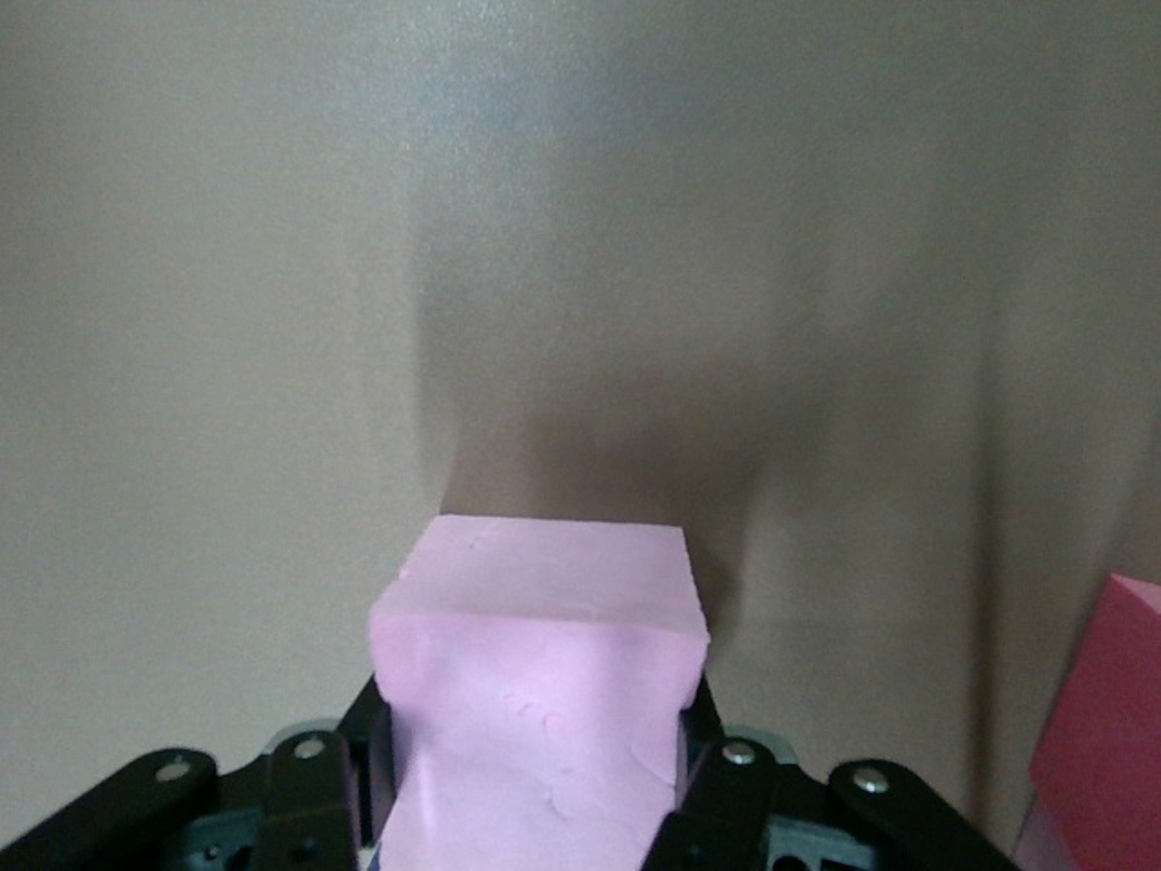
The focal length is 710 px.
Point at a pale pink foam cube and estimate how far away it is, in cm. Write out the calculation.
Pixel: (536, 683)
Edge pixels: (380, 693), (695, 693)
Apparent size = 695 - 380 = 315 px
Physical size ~ 5.9 cm
Depth = focal length * physical size / apparent size = 710 * 5.9 / 315 = 13.3 cm
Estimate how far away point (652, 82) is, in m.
0.156
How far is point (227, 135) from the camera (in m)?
0.165
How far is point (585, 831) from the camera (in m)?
0.134
